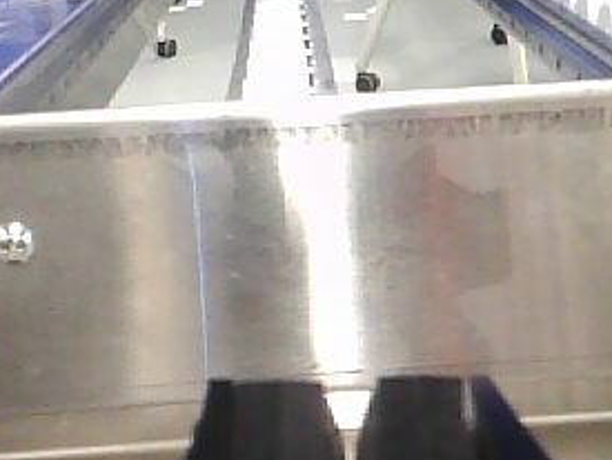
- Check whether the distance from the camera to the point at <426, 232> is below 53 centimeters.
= Yes
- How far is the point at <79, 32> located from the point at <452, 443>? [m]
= 0.310
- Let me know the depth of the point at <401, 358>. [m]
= 0.246
